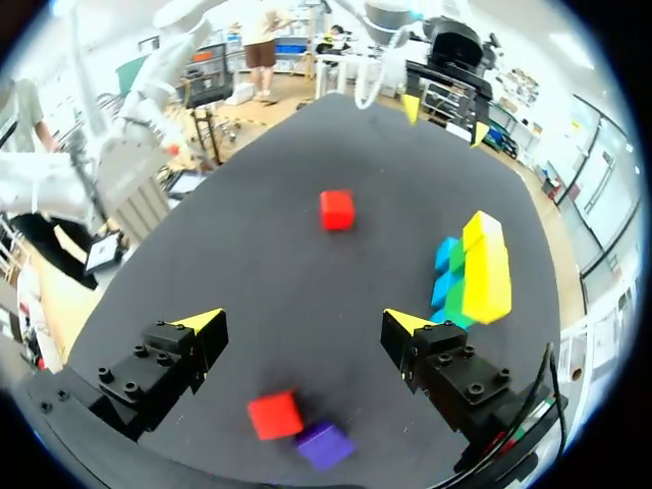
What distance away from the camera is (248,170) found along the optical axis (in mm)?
299

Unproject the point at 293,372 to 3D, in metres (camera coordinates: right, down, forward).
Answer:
(-0.016, 0.111, 0.152)

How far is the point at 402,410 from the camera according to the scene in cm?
12.9

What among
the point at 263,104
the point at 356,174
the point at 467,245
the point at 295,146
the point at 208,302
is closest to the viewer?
the point at 467,245

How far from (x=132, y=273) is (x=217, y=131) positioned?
2159mm

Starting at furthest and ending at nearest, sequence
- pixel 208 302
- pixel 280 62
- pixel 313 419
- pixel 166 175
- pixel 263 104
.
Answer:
pixel 280 62 > pixel 263 104 > pixel 166 175 > pixel 208 302 > pixel 313 419

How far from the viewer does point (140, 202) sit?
0.40m

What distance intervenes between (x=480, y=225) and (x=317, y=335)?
17.3cm

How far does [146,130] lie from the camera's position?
1.080 feet

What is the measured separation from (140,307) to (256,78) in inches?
126.74

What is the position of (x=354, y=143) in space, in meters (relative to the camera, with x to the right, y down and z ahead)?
(0.075, -0.172, 0.361)

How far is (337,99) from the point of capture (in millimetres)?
515

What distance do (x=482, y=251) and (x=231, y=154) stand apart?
6.124 feet

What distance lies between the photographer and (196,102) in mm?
1239

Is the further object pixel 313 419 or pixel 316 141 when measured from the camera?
pixel 316 141

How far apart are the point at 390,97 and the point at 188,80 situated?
11.072ft

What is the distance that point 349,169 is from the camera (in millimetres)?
309

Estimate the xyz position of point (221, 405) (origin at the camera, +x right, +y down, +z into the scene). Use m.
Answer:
(-0.076, 0.141, 0.127)

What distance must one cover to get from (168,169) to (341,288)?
3.982ft

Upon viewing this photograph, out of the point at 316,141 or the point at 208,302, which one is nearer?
the point at 208,302

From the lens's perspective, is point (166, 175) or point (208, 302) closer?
point (208, 302)

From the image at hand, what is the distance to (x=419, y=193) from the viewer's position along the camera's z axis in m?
0.29

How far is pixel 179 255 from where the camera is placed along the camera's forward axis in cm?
21.1
